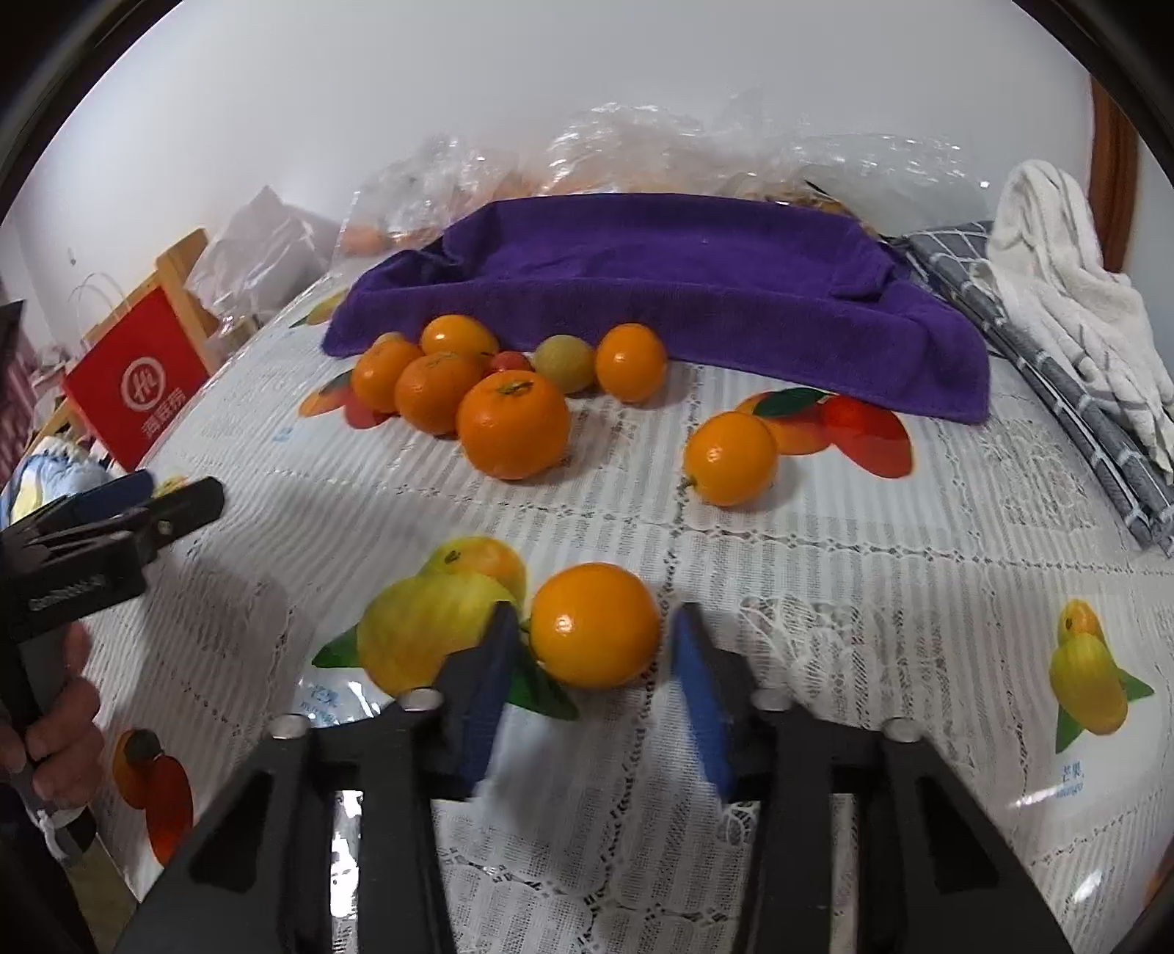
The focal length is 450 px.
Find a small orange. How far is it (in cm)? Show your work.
Pixel: (515, 419)
Opposite edges: (463, 446), (565, 402)
Apparent span = sqrt((565 - 463)^2 + (446 - 402)^2) = 111 px
True span: about 3.9 cm
Depth = focal length * true span / apparent span = 450 * 3.9 / 111 = 15.8 cm
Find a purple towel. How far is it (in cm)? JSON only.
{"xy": [760, 296], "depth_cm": 18.2}
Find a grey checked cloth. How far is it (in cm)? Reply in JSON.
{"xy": [943, 256], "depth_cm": 24.0}
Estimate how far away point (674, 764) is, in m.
0.10
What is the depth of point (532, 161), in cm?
37.2
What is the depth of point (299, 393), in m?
0.24
